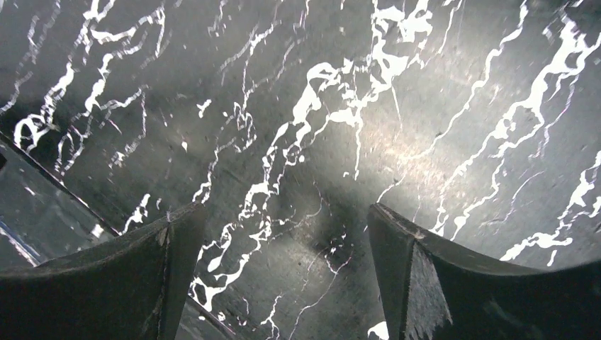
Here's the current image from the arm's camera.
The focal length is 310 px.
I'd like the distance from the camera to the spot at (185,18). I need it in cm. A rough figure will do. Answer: 25 centimeters
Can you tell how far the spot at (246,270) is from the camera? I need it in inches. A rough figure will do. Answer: 10 inches
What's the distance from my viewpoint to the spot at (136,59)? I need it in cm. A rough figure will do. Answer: 26 centimeters
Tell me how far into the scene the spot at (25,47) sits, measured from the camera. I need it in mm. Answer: 280 millimeters
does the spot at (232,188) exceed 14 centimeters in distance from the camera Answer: yes
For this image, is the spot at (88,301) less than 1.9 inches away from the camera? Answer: no
